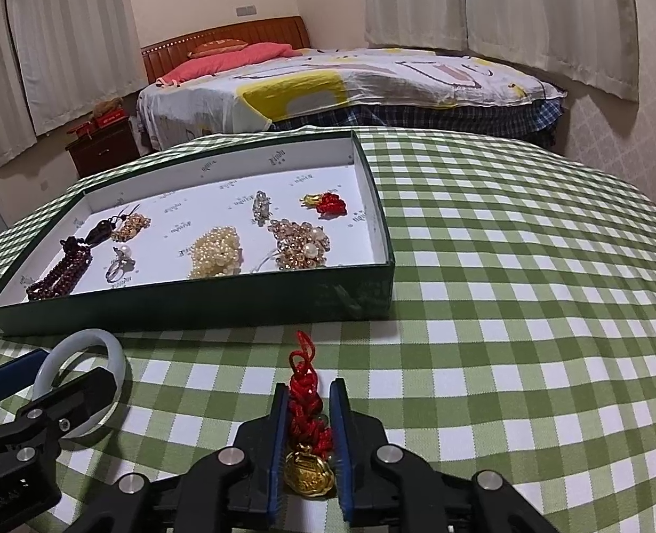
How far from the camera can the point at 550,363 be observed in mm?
130

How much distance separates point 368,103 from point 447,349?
2.061ft

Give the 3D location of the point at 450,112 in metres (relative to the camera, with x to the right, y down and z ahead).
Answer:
(0.333, -0.426, 0.777)

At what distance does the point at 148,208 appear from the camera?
0.303 m

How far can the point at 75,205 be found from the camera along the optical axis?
30.4cm

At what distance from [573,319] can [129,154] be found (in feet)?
7.815

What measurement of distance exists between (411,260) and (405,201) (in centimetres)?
7.6

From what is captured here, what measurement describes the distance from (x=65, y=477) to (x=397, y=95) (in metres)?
0.820

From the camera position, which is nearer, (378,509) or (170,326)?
(378,509)

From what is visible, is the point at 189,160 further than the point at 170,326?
Yes

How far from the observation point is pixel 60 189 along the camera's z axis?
185.6cm

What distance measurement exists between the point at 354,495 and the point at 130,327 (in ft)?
0.528

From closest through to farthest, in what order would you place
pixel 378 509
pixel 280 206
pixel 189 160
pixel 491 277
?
1. pixel 378 509
2. pixel 491 277
3. pixel 280 206
4. pixel 189 160

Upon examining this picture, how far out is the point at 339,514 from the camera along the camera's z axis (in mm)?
91

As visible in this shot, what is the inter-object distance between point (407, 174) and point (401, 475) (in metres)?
0.276

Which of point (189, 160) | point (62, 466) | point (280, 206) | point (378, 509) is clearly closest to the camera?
point (378, 509)

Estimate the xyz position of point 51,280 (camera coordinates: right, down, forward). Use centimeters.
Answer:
(-24.4, 0.2, 21.4)

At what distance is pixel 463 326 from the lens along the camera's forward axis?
154 mm

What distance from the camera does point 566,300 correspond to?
6.31 inches

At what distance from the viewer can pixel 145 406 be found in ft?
0.425

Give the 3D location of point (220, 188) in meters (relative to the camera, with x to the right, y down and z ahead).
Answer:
(-0.106, -0.080, 0.308)

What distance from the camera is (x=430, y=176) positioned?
293mm
